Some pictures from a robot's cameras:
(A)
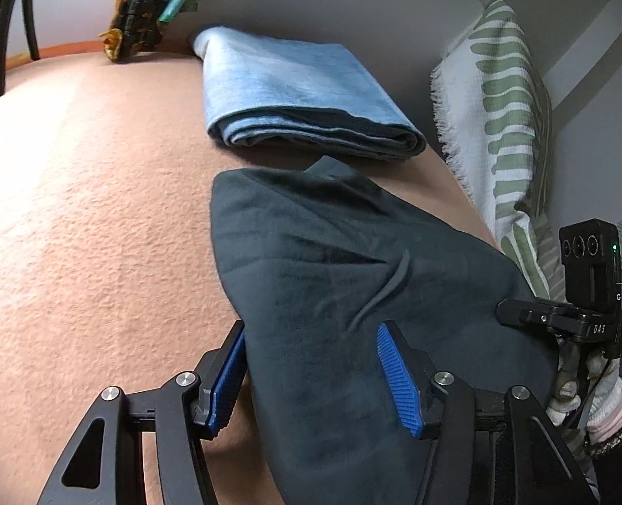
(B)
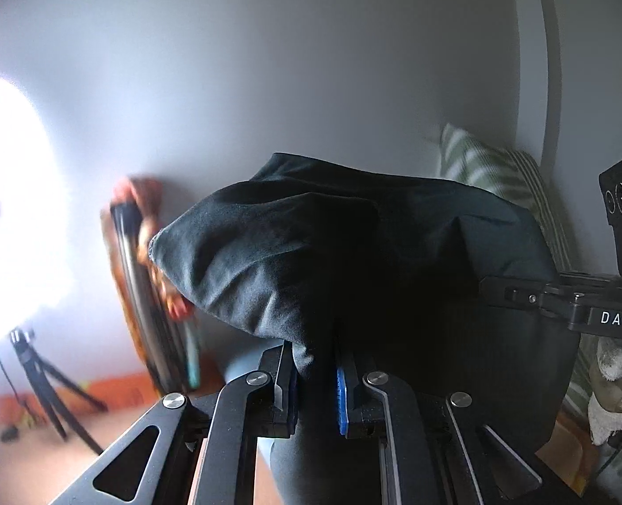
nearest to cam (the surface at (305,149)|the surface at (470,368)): The surface at (470,368)
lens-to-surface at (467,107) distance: 0.474 m
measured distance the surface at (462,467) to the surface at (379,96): 0.457 m
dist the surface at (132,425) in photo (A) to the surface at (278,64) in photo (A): 0.258 m
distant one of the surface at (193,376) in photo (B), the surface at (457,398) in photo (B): The surface at (193,376) in photo (B)
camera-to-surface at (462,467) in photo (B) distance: 0.040 m
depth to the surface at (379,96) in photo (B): 0.377 m
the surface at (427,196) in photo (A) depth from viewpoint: 0.289 m
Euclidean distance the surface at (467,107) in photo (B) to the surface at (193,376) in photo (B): 0.729 m
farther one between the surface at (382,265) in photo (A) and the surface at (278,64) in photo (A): The surface at (278,64) in photo (A)
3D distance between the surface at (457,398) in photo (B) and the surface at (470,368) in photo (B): 0.097 m
